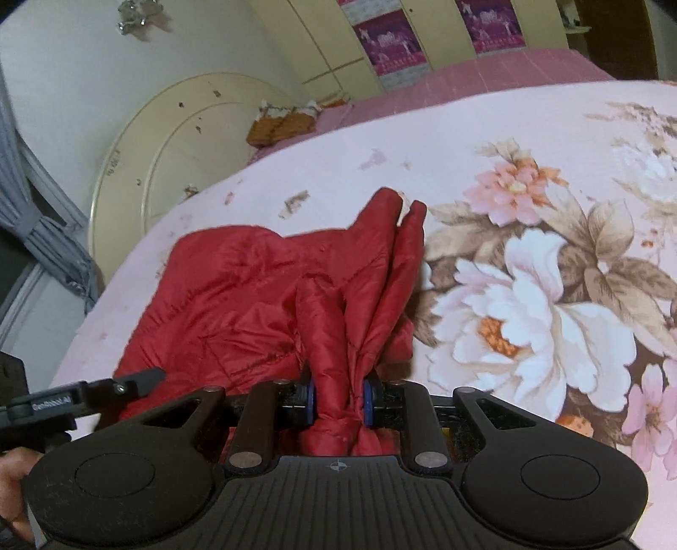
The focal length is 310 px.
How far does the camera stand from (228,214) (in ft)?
1.699

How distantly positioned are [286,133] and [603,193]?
5.447ft

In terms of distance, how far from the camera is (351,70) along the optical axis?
1918 millimetres

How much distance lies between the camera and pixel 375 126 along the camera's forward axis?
1.576 feet

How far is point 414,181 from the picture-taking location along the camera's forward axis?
1.063 feet

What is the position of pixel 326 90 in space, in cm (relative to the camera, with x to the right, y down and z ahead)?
(-12.2, -152.6, 208.4)

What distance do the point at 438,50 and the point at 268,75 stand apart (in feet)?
3.858

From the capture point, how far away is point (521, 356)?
0.514 feet

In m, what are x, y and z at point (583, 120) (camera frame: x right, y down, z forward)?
(0.301, -0.214, 0.268)

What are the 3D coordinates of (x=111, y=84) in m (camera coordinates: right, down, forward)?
(-0.994, -0.890, 0.878)

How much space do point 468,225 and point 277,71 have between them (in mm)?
2243

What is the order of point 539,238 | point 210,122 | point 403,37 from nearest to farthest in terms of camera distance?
point 539,238 < point 210,122 < point 403,37

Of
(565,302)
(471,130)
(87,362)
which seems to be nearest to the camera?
(565,302)

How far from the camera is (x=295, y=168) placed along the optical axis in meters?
0.508

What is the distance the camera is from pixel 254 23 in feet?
5.250

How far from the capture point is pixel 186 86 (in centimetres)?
119.2

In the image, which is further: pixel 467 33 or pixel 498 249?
pixel 467 33

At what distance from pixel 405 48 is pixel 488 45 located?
0.594 meters

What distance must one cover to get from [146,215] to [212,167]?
44.2 centimetres

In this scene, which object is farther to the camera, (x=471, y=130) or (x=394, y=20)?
(x=394, y=20)

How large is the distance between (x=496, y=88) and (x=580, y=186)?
46.28 inches

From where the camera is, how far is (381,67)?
1864mm
